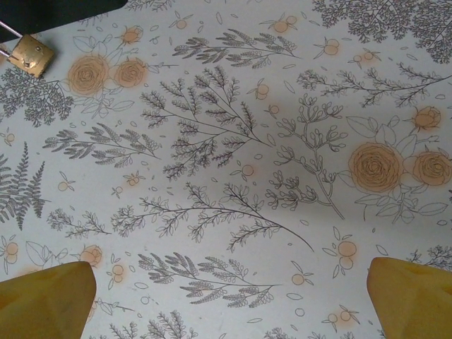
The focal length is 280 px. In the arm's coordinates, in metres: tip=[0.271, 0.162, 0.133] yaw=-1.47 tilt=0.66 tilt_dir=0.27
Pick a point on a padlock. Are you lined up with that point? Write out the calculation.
Padlock: at (32, 55)
Going straight down, the gripper lands at: (250, 249)
Offset right in the image ≈ -0.186 m
Offset up in the image ≈ 0.170 m
Image right, in the arm's axes = (cos(yaw), sin(yaw)) = (cos(-1.47), sin(-1.47)) = (0.101, -0.995)
Image up, in the arm's axes = (-sin(yaw), cos(yaw)) = (0.995, 0.101)
Move = offset right * image right + offset up * image up = -0.186 * (0.101, -0.995) + 0.170 * (0.995, 0.101) = (0.150, 0.202) m
New position = tip + move = (0.271, 0.162) + (0.150, 0.202) = (0.421, 0.364) m
Distance to move = sqrt(0.150^2 + 0.202^2) = 0.252 m
Lined up (within 0.02 m)? 0.252 >= 0.02, so no
